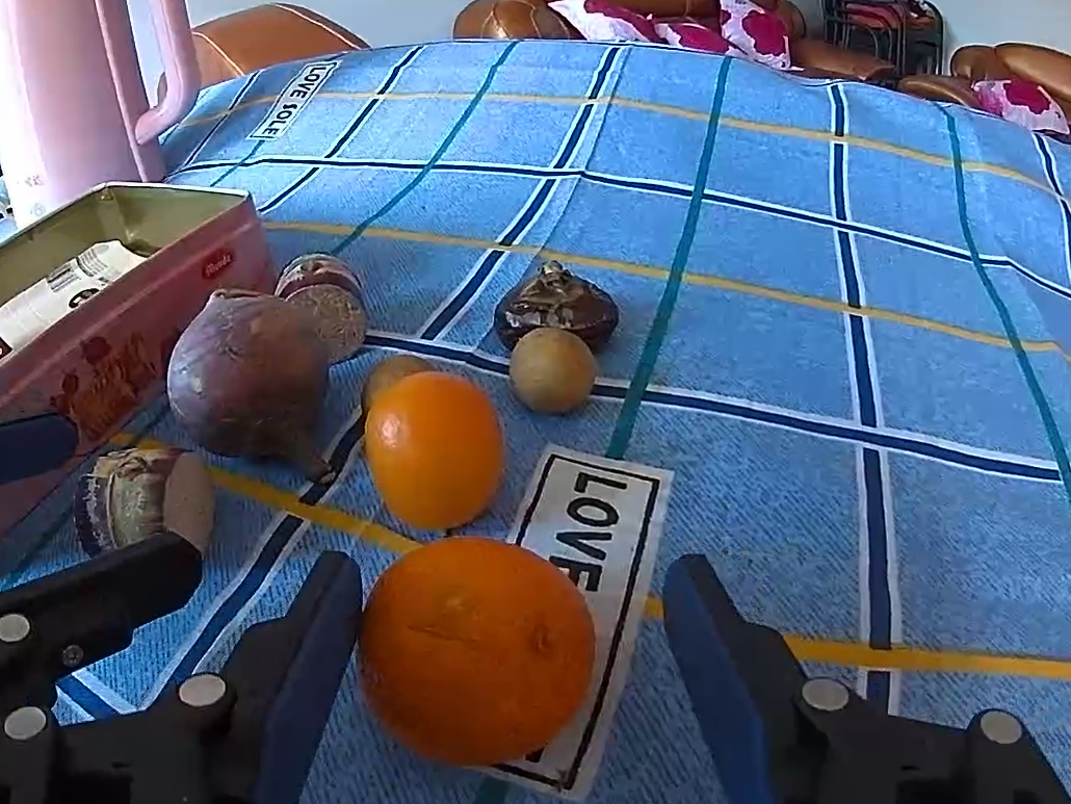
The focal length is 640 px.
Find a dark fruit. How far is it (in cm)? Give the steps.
Pixel: (554, 307)
Edge pixels: (497, 306), (616, 305)
Size in the image = sqrt((616 - 497)^2 + (306 - 305)^2) = 119 px
Actual size: about 4.1 cm
Distance from the camera = focal length * actual size / size in the image = 640 * 4.1 / 119 = 22.1 cm
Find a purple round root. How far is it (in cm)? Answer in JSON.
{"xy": [247, 386], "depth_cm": 16.0}
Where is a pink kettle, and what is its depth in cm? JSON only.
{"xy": [76, 79], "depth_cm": 33.1}
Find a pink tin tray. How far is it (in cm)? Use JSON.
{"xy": [106, 361], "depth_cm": 18.9}
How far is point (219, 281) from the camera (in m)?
0.227
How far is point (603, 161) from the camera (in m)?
0.330
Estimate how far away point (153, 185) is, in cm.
27.0
